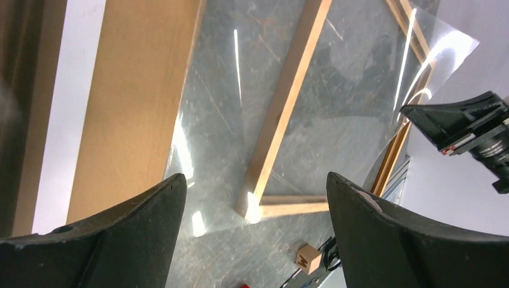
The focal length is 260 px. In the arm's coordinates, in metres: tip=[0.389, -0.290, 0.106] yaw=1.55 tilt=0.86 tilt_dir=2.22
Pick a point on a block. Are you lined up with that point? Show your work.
Block: pixel (308, 260)
Going straight down, the gripper lands at: (179, 135)
Offset right in the picture: about 0.185 m
Offset up in the picture: about -0.259 m
Picture right, in the arm's axes = (cos(yaw), sin(yaw)) = (cos(1.55), sin(1.55)) = (0.021, 1.000)
Picture up, in the arm's axes = (-sin(yaw), cos(yaw)) = (-1.000, 0.021)
Move = offset right * picture right + offset up * picture up = 0.185 * (0.021, 1.000) + (-0.259) * (-1.000, 0.021) = (0.263, 0.180) m
Goal = tip + move = (0.389, -0.290) + (0.263, 0.180) = (0.652, -0.110) m
Length of the move = sqrt(0.263^2 + 0.180^2) = 0.319 m
Lined up (within 0.02 m)? 0.319 >= 0.02, so no
